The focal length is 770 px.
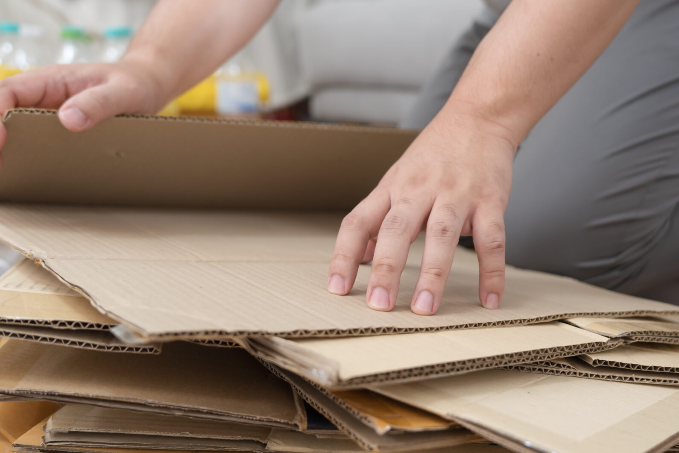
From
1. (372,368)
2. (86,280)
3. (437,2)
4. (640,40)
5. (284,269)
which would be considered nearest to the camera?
(372,368)

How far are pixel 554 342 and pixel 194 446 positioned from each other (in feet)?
0.82

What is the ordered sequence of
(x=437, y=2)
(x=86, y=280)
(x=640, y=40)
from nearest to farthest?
(x=86, y=280) < (x=640, y=40) < (x=437, y=2)

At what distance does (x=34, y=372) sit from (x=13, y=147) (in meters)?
0.24

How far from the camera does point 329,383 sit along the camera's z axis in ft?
1.32

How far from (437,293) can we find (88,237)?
30cm

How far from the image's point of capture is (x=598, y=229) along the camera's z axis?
0.87m

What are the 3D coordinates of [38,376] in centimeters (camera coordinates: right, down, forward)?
(-20, 10, 51)

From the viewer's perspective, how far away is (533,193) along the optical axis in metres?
0.87

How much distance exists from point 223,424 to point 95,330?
0.11m

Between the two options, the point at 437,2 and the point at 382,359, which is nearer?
the point at 382,359

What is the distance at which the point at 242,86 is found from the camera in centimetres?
203

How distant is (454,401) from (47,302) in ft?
0.87

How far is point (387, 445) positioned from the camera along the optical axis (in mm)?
415

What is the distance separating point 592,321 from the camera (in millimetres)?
572

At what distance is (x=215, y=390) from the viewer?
503 millimetres

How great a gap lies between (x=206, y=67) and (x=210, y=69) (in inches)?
0.5

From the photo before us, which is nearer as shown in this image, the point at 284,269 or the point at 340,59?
the point at 284,269

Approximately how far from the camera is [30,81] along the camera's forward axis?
0.71 metres

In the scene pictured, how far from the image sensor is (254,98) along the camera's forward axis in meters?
2.06

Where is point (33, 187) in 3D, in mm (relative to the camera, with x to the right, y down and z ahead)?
(-292, -37, 750)

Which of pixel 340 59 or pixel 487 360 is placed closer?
pixel 487 360

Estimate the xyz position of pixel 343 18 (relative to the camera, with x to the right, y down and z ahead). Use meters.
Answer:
(0.02, -0.63, 2.39)
